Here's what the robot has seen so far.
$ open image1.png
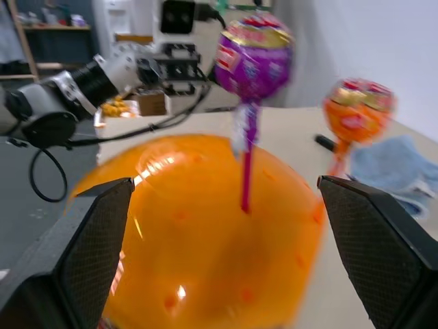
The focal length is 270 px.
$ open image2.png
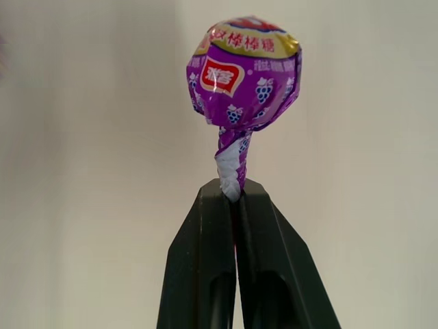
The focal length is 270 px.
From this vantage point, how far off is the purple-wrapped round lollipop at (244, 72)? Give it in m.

About 0.067m

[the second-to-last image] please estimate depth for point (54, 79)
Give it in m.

About 0.333m

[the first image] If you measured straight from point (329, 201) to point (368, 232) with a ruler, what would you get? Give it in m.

About 0.027m

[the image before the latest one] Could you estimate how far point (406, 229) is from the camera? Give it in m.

About 0.063m

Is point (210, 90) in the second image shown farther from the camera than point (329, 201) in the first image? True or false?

False

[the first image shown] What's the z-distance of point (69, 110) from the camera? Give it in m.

About 0.340m

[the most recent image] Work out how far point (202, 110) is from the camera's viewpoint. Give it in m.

About 0.074m

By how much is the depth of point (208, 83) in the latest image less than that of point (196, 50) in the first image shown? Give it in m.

0.269m

